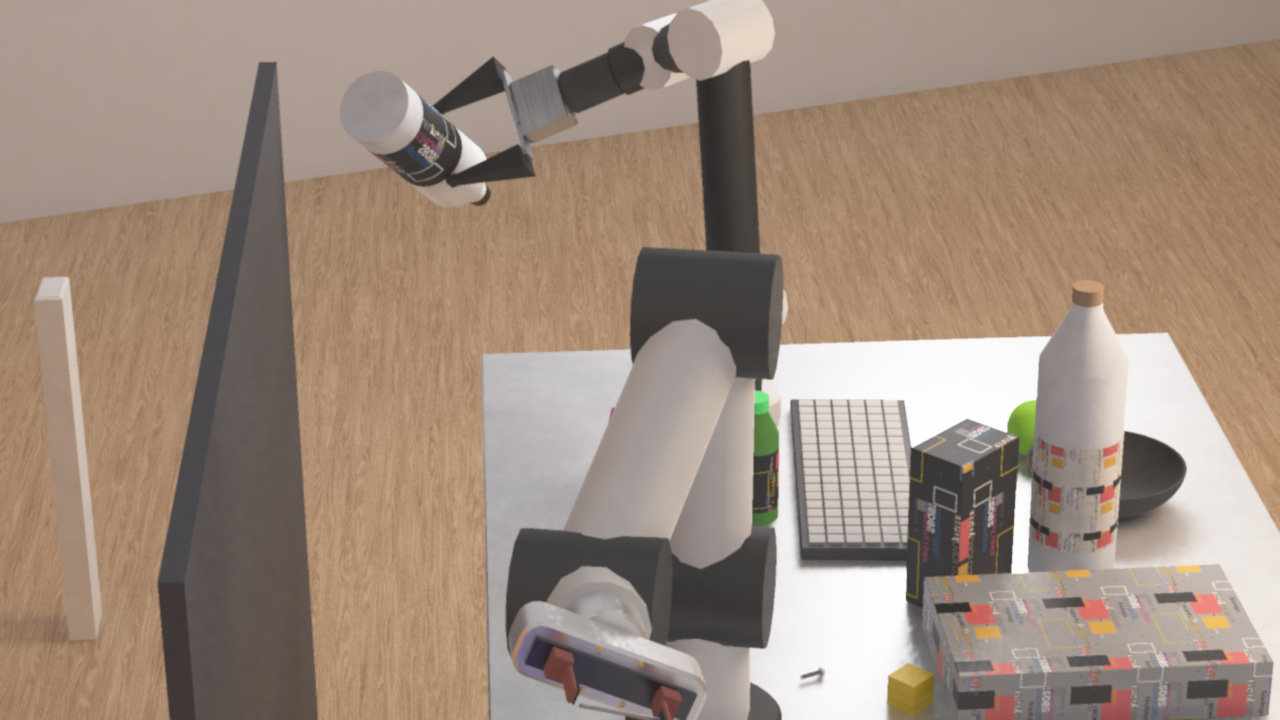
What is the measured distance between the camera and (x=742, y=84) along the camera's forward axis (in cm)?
303.8

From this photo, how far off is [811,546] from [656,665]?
780 mm

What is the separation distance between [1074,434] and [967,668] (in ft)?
1.00

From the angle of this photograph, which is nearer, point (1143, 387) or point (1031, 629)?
point (1031, 629)

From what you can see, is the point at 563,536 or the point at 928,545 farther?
the point at 928,545

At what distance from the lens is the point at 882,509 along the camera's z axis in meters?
2.97

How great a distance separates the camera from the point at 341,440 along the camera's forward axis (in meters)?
4.65

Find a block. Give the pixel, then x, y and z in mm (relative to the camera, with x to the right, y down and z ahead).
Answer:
(910,689), at (250, 304, 2624)

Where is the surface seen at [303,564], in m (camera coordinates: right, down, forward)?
(-0.403, 0.245, 3.404)

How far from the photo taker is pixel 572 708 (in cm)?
264.8

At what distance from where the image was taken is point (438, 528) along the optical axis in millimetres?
4366

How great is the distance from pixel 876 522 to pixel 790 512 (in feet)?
0.34

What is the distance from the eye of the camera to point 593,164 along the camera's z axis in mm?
5797

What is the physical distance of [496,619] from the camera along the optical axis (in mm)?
2800

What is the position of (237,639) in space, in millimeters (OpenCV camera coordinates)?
(-359, 249, 2531)

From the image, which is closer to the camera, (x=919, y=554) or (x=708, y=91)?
(x=919, y=554)

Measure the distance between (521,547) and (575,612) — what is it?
0.329 feet

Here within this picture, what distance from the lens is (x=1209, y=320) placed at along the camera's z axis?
506.3cm
